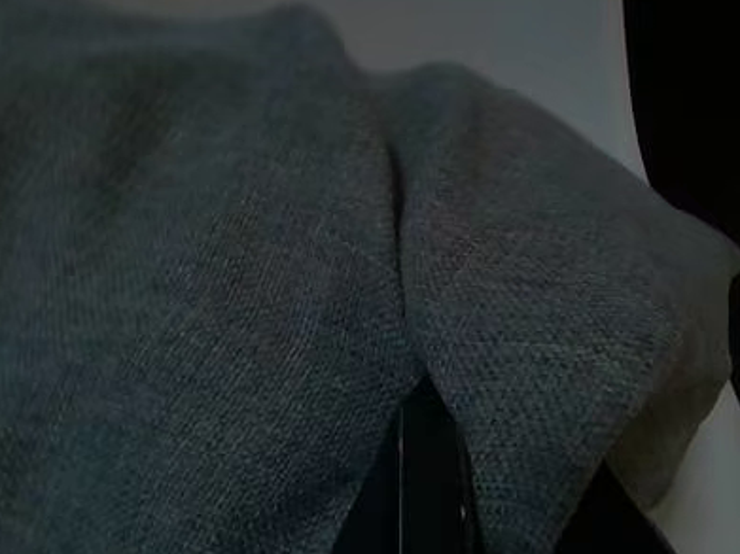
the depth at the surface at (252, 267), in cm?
About 10.9 cm

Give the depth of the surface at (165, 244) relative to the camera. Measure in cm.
About 11.3 cm

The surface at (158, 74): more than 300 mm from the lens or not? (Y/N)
N

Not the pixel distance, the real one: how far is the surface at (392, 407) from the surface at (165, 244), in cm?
About 4.1 cm

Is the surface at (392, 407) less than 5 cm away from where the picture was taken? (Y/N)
N

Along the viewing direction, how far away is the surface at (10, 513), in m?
About 0.096 m

